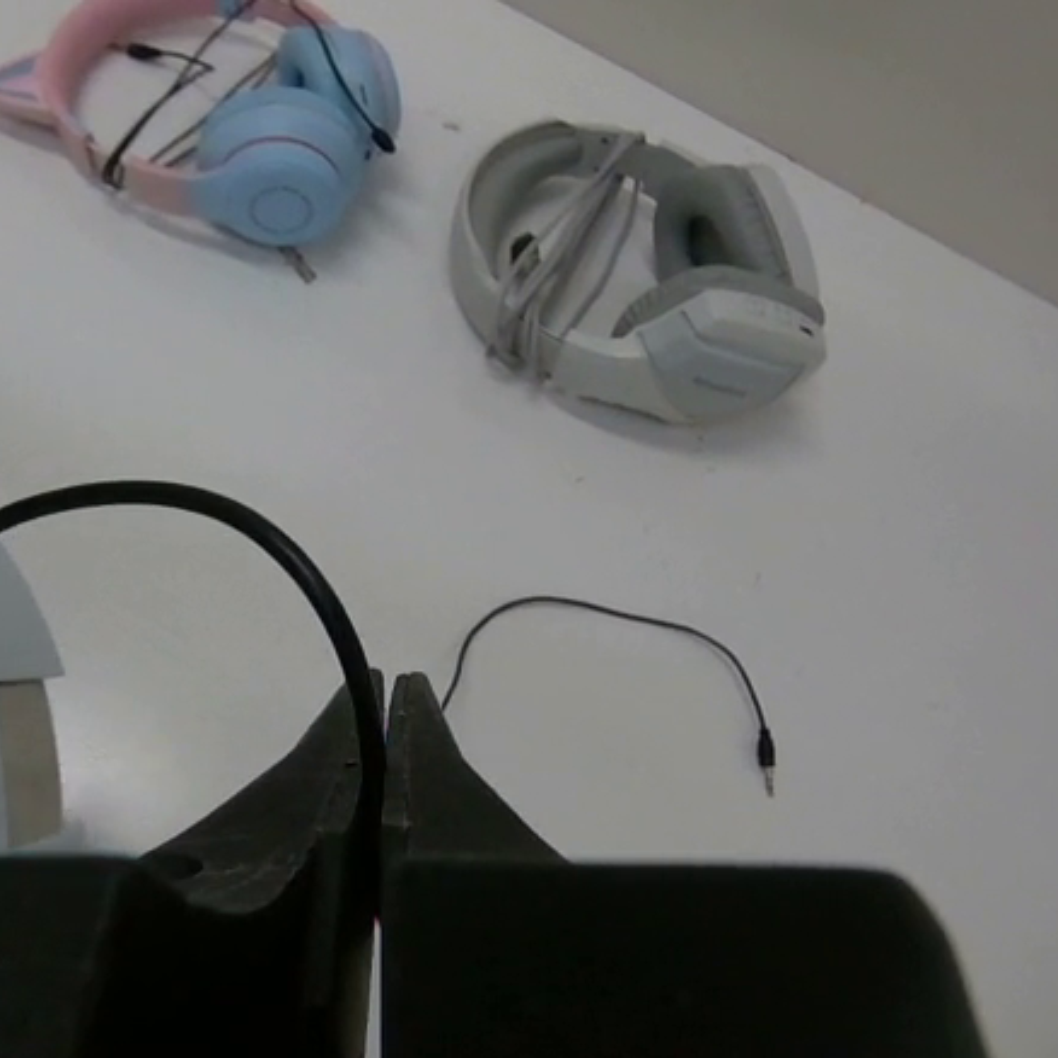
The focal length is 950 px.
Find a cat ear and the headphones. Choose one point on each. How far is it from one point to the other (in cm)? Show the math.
Cat ear: pixel (8, 90), depth ≈ 51.8 cm
Headphones: pixel (283, 155), depth ≈ 48.4 cm
Offset in the image plane ≈ 16.6 cm
Depth offset = 51.8 - 48.4 = 3.4 cm
Total distance = sqrt(offset in the image plane^2 + depth offset^2) = sqrt(16.6^2 + 3.4^2) = 16.9 cm
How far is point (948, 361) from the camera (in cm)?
65.4
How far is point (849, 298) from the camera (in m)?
0.654
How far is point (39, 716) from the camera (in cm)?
20.0
